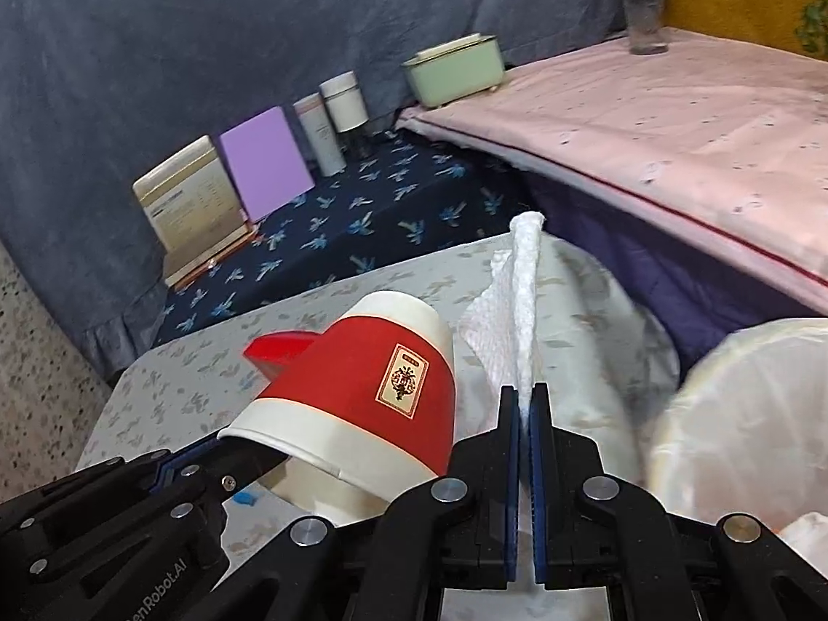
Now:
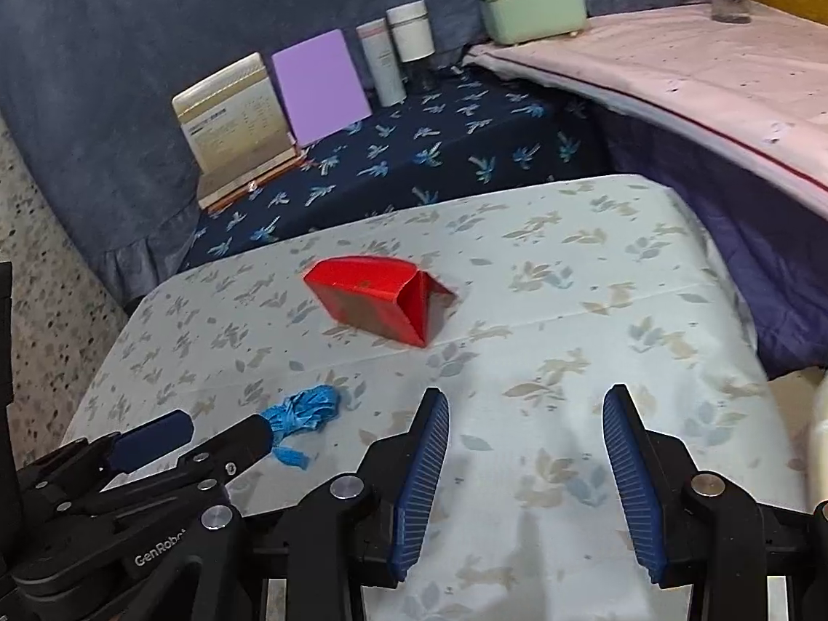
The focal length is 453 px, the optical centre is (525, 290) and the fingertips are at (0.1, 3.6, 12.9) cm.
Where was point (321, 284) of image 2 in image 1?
[258, 358]
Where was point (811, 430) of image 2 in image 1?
[646, 456]
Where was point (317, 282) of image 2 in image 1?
[255, 356]
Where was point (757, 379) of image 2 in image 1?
[609, 412]
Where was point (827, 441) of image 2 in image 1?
[660, 466]
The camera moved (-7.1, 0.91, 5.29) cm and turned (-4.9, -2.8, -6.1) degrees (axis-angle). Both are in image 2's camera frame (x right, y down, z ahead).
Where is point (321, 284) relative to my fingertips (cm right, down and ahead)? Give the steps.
Match in image 1: (258, 358)
Lens distortion: too large to triangulate
Depth by eye ≈ 27.8 cm
Right of the camera ≈ -13.5 cm
Down from the camera ≈ -0.4 cm
From the fingertips = (right, down, depth) - fingertips = (-13.5, -0.4, 27.8) - (0.1, 3.6, 12.9) = (-13.6, -4.0, 14.9) cm
Between the fingers? no
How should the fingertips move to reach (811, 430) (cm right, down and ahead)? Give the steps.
Match in image 1: (646, 456)
Lens distortion: too large to triangulate
Depth by eye ≈ 18.4 cm
Right of the camera ≈ 14.2 cm
Down from the camera ≈ 7.0 cm
From the fingertips = (right, down, depth) - fingertips = (14.2, 7.0, 18.4) - (0.1, 3.6, 12.9) = (14.1, 3.4, 5.5) cm
Between the fingers? no
